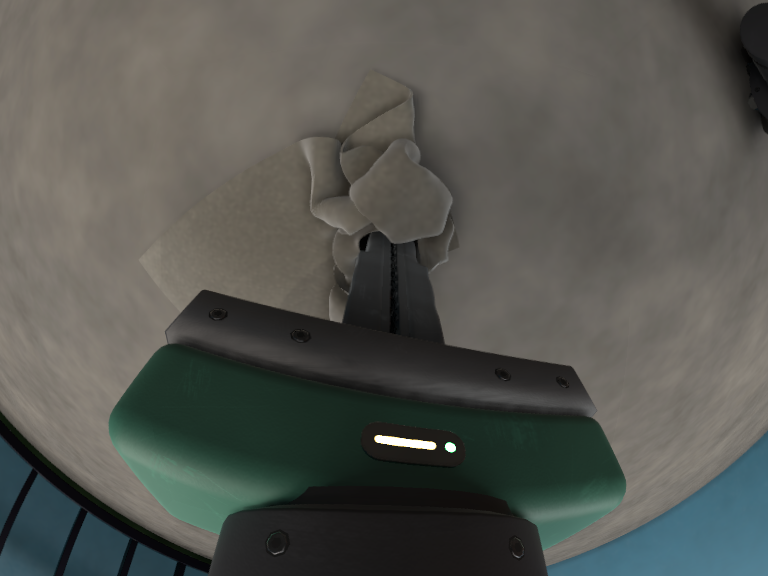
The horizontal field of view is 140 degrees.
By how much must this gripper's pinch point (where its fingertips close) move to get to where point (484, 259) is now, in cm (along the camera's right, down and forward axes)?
(6.1, 0.4, 0.7)

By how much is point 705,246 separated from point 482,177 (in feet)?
0.788

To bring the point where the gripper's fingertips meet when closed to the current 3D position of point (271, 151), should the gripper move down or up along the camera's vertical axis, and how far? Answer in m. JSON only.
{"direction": "up", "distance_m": 0.056}

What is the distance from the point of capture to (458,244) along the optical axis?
185 mm

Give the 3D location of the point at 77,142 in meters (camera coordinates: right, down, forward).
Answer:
(-0.238, -0.113, 0.140)

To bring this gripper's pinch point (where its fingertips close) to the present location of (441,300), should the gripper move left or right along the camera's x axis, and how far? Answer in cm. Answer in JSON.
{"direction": "right", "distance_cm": 3.6}

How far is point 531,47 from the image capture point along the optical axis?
0.124 m

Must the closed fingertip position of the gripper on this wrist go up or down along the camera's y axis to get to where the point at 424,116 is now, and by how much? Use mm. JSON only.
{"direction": "up", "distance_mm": 70}

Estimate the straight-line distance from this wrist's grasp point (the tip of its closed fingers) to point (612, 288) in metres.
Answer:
0.179

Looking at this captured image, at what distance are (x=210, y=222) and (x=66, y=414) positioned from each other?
2.097 feet

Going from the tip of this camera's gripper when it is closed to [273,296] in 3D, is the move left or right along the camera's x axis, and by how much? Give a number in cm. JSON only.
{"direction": "left", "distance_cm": 7.8}

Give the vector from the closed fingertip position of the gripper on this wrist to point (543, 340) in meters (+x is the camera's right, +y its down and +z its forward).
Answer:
(0.125, 0.064, 0.041)

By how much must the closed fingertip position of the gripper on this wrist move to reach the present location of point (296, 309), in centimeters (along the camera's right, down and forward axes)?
(-6.3, 3.7, 2.7)

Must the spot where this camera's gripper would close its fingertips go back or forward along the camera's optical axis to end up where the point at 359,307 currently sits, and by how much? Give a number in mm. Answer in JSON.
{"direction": "back", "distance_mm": 81}

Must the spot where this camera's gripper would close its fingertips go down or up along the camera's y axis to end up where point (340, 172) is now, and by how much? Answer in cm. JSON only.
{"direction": "up", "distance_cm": 3.9}

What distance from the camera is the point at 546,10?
0.360 ft

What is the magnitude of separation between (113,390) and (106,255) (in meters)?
0.223

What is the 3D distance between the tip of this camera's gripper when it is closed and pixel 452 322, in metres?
0.072

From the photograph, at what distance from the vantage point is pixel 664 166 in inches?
5.86

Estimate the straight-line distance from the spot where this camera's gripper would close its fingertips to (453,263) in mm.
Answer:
42
